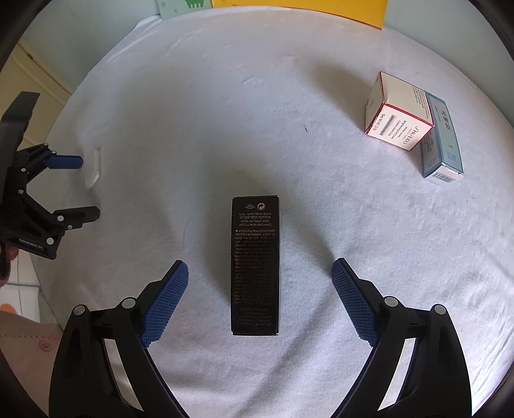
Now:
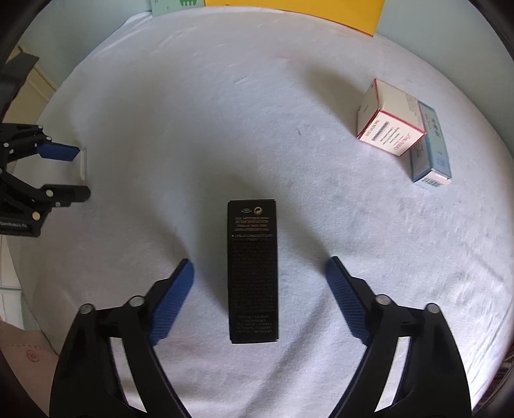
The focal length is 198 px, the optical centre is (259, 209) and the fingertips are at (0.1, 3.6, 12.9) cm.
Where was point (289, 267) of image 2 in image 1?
[294, 262]
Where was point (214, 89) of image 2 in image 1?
[222, 90]
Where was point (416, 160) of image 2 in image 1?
[427, 155]
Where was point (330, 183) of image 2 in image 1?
[336, 179]
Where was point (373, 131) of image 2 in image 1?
[380, 126]
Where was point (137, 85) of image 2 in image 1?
[149, 89]
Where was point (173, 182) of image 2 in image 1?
[184, 180]
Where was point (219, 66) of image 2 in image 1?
[227, 67]
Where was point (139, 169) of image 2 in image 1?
[151, 169]
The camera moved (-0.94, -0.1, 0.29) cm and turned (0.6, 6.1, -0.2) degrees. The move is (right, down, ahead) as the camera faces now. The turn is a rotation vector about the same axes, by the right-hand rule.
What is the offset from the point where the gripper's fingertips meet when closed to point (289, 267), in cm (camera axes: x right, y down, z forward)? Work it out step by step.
Match in image 1: (294, 262)
Lens distortion: small
With the camera's turn undone = (294, 262) rotated by (-0.6, -6.1, 0.2) degrees = (272, 264)
Disparity in x = 272 - 289 = -17 px
Pixels from centre = 272 - 259 = 13 px
Depth = (focal length * move right - pixels from centre * move ahead) / disparity = (198 * (-0.94) - 13 * 0.29) / (-17) = (-186.12 - 3.77) / (-17) = -189.89 / (-17) = 11.2 cm
Right of the camera = (x - centre x) * depth / focal length = (289 - 259) * 11.2 / 198 = 1.7 cm
Down from the camera = (y - centre y) * depth / focal length = (267 - 209) * 11.2 / 198 = 3.3 cm
From the fingertips = (right, down, depth) - fingertips = (1.7, 3.3, 11.2) - (0.1, 3.6, 12.9) = (1.6, -0.3, -1.7) cm
Between the fingers? yes
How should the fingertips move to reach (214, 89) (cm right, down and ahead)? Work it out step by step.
Match in image 1: (222, 90)
Lens distortion: too large to triangulate
Depth: about 15.3 cm
Right of the camera: about -4.1 cm
Down from the camera: about -10.9 cm
From the fingertips = (right, down, depth) - fingertips = (-4.1, -10.9, 15.3) - (0.1, 3.6, 12.9) = (-4.2, -14.5, 2.4) cm
Between the fingers? no
